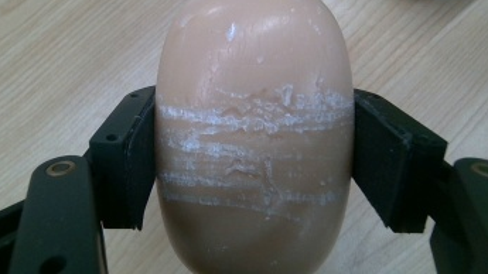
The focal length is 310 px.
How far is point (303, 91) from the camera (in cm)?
6.8
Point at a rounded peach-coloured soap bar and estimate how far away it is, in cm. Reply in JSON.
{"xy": [255, 117], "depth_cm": 6.8}
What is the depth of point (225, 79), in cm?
6.8
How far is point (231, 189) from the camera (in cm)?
7.0
